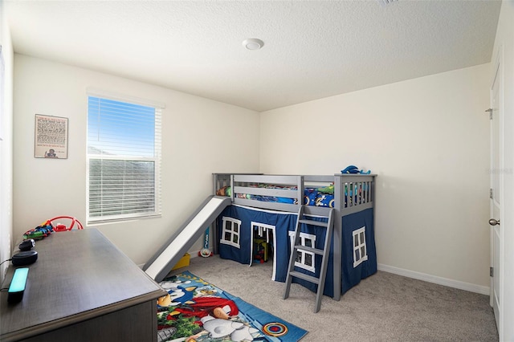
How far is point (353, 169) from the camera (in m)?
3.38
